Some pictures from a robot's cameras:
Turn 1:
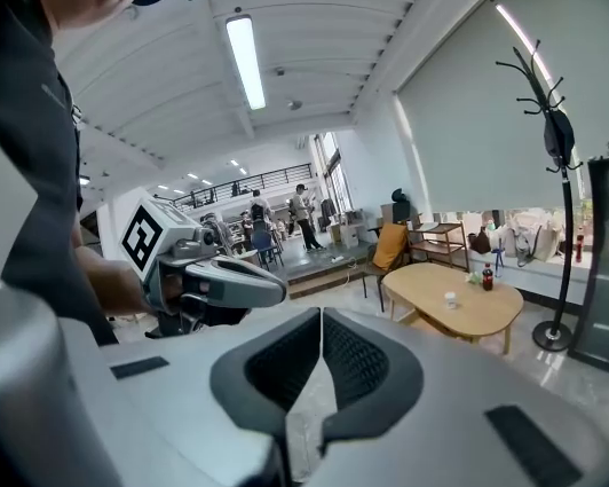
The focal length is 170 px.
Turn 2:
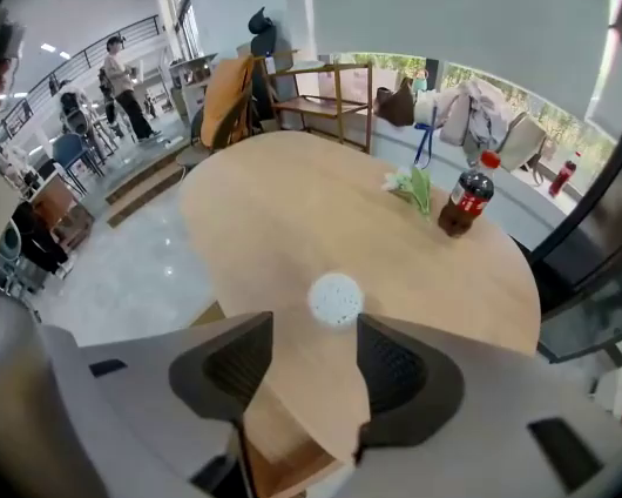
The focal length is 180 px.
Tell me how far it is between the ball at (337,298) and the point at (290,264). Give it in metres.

0.13

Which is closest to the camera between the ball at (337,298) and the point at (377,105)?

ball at (337,298)

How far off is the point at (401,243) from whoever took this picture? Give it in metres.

0.29

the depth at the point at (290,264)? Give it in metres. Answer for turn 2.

0.29

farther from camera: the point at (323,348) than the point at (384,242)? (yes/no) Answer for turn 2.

No

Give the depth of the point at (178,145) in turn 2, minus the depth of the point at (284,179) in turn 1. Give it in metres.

-2.81

